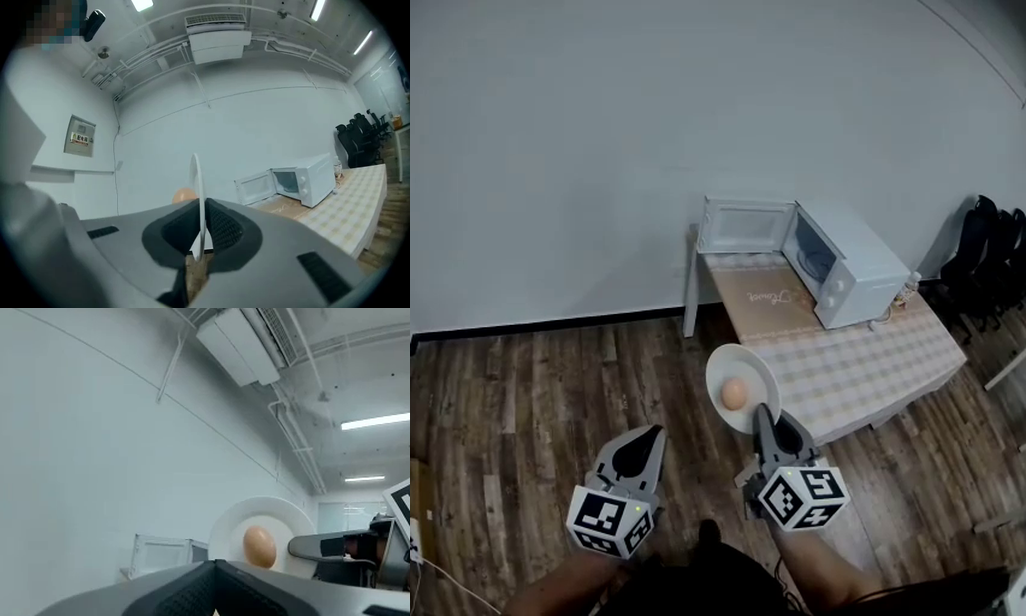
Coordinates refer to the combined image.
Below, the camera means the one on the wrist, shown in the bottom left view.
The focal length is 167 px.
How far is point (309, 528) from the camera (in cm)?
21.0
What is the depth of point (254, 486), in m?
2.390
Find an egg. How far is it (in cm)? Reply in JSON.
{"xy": [261, 543], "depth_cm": 20.2}
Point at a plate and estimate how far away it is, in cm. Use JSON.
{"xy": [286, 515], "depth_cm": 23.3}
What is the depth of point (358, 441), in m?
3.573
